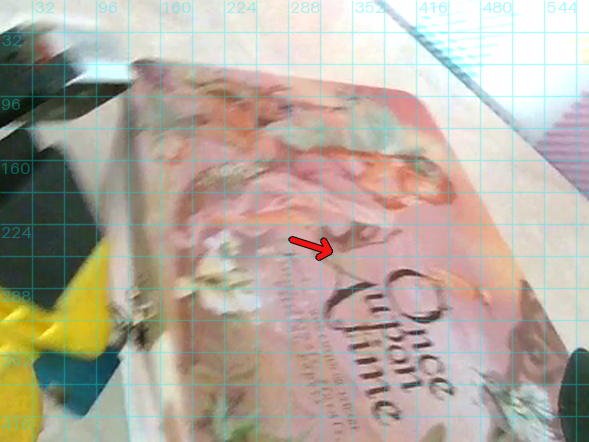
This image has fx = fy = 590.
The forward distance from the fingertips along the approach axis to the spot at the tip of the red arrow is 0.138 metres.
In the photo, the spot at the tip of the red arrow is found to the right of the gripper.
